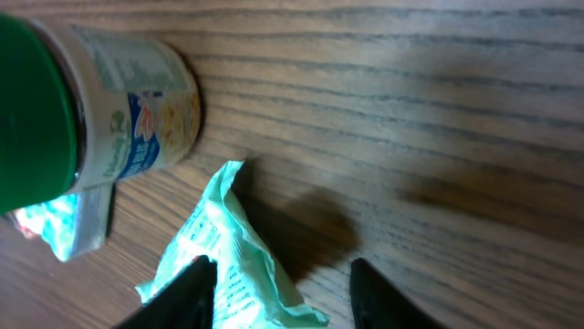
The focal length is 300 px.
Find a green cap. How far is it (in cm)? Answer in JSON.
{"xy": [37, 120], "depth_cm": 8.5}
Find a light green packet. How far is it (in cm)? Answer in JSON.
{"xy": [258, 298], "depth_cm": 10.7}
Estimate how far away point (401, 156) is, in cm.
11.3
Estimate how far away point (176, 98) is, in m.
0.13
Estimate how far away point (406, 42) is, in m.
0.10
